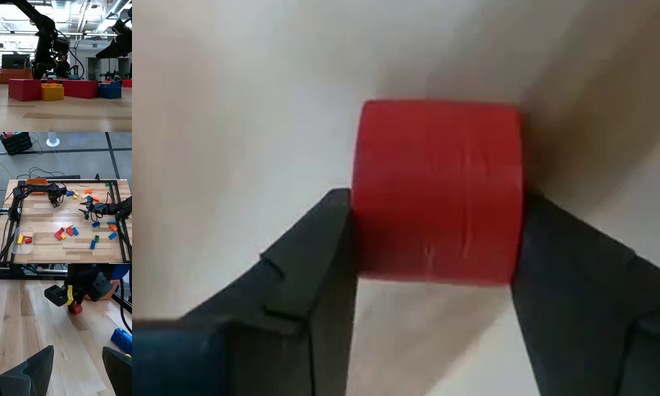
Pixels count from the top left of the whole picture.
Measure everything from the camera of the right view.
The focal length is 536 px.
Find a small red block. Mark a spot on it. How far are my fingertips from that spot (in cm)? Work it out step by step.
Where the fingertips would meet: at (427, 216), depth: about 11.0 cm
Small red block: at (440, 188), depth: about 8.6 cm
Forward = object depth - fingertip depth = 8.6 - 11.0 = -2.4 cm
Right of the fingertips: about 0.0 cm
Down from the fingertips: about -0.9 cm
Total distance = sqrt(forward^2 + right^2 + down^2) = sqrt((-2.4)^2 + 0.0^2 + (-0.9)^2) = 2.6 cm
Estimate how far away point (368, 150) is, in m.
0.088
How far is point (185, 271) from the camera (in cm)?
13.7
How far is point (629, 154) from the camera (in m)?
0.098
